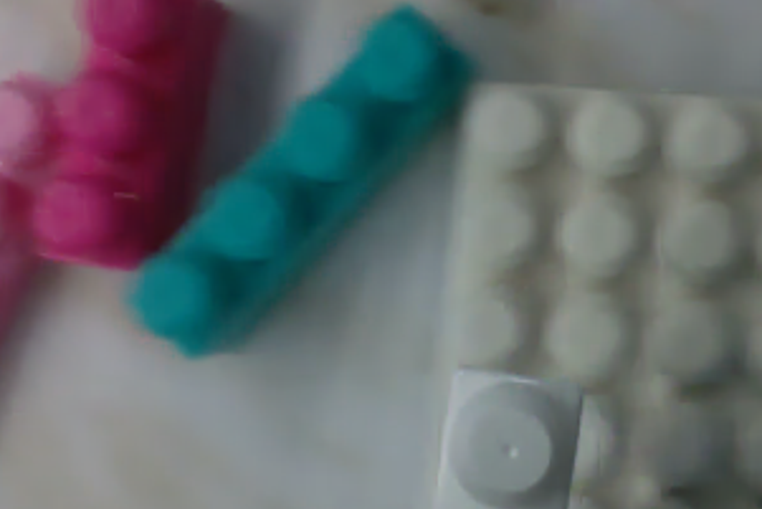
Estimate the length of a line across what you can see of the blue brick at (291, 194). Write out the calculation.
True size ≈ 12.2 cm
Endpoints: (164, 335), (438, 34)
Size in the image = √((438 - 164)² + (335 - 34)²) = 407 px
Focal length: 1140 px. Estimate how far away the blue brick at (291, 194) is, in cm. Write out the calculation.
Depth = focal length · true size / size in the image = 1140 · 12.2 / 407 = 34.2 cm
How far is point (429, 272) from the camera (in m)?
0.397
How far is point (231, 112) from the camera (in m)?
0.400
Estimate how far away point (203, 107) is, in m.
0.395
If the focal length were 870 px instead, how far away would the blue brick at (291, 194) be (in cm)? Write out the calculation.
Depth = focal length · true size / size in the image = 870 · 12.2 / 407 = 26.1 cm
